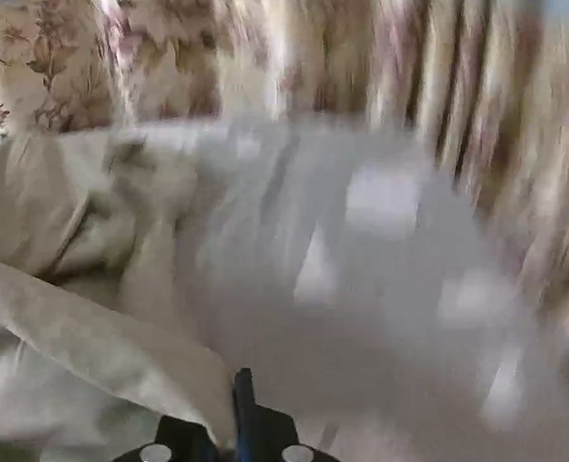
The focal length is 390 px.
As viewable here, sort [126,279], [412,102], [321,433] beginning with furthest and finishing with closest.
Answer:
[412,102], [126,279], [321,433]

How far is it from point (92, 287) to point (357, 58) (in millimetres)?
578

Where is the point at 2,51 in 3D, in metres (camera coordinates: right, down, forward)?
(-0.430, -0.310, 0.461)

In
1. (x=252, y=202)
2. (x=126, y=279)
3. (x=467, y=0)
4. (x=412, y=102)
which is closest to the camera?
(x=126, y=279)

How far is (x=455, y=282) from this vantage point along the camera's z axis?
1.045ft

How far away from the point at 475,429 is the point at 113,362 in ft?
0.75

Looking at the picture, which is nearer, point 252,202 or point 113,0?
point 252,202

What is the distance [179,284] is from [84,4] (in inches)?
21.96

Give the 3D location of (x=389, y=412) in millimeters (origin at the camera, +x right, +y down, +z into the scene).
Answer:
(70, 112, 224)

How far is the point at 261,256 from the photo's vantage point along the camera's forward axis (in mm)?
334

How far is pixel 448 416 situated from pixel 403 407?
3.4 cm

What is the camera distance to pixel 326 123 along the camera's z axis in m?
0.57

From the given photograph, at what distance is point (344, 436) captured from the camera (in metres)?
0.21

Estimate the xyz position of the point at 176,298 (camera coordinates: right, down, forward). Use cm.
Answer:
(-8.2, 5.1, 28.8)

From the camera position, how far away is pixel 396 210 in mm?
398

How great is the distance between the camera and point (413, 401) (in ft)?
0.76

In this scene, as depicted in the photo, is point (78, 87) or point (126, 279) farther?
point (78, 87)

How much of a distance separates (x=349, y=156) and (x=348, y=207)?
0.377ft

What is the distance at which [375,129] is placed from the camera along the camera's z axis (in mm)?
563

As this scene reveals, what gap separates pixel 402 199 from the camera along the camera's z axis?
16.28 inches

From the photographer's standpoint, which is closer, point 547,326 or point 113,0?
point 547,326

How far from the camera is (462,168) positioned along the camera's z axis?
0.69 meters

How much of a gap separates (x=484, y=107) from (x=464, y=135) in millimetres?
68
